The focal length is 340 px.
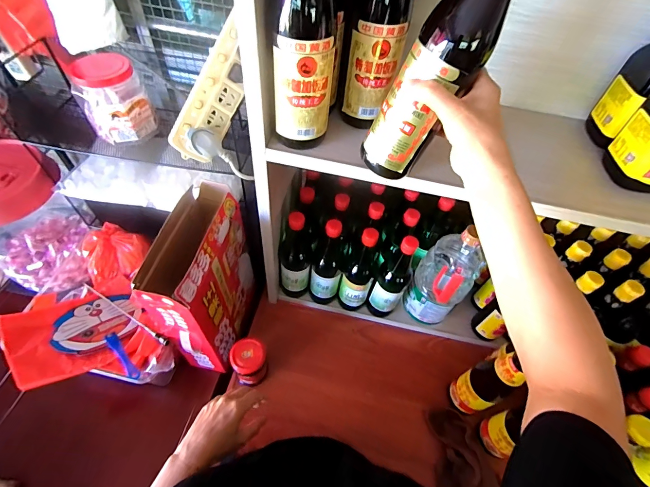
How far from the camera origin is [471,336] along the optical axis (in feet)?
2.560

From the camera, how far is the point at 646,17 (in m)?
0.451

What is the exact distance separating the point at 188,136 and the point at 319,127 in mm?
221

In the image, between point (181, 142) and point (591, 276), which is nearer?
point (181, 142)

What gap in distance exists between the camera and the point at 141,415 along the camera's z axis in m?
0.851

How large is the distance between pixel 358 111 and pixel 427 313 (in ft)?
1.520

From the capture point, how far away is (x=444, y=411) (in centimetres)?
71.0

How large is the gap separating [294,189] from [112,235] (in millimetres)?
421

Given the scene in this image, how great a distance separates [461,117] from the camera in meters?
0.314

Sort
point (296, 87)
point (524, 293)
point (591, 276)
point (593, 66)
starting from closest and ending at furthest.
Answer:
point (524, 293), point (296, 87), point (593, 66), point (591, 276)

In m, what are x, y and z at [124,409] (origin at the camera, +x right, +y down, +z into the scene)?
(-0.501, 0.416, 0.841)

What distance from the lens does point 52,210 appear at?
92.6 centimetres

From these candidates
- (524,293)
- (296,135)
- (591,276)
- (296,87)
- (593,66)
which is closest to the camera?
(524,293)

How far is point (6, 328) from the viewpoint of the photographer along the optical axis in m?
0.672

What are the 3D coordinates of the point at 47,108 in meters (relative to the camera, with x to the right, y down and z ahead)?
(-0.718, -0.351, 0.873)

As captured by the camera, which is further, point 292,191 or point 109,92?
point 292,191

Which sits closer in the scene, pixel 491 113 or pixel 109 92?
pixel 491 113

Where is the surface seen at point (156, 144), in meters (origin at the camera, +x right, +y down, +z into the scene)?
(-0.358, -0.210, 0.715)

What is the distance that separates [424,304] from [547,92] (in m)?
0.442

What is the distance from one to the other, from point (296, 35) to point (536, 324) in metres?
0.373

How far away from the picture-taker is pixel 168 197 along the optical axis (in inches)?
26.18

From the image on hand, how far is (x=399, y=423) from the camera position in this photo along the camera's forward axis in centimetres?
70.7
